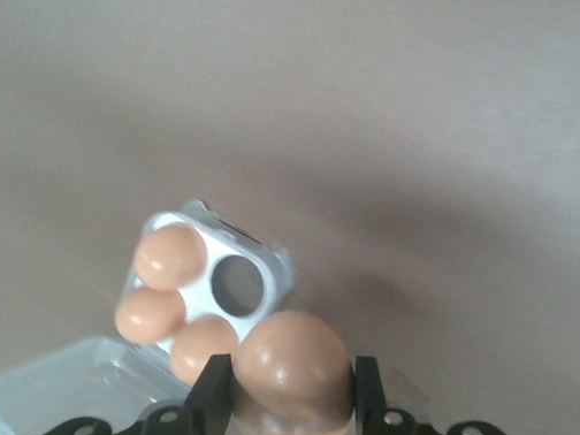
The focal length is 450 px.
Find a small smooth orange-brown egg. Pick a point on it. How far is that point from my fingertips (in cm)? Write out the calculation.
Where the fingertips would meet: pixel (295, 383), depth ≈ 16.4 cm
Small smooth orange-brown egg: pixel (150, 314), depth ≈ 28.0 cm
Ahead = object depth - fingertip depth = 28.0 - 16.4 = 11.6 cm
Right of the fingertips ≈ -9.9 cm
Down from the fingertips ≈ -0.1 cm
Straight-line distance = √(ahead² + right² + down²) = √(11.6² + (-9.9)² + (-0.1)²) = 15.3 cm
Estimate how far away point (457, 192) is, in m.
0.263
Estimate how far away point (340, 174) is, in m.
0.285
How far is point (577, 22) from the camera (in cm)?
23.3
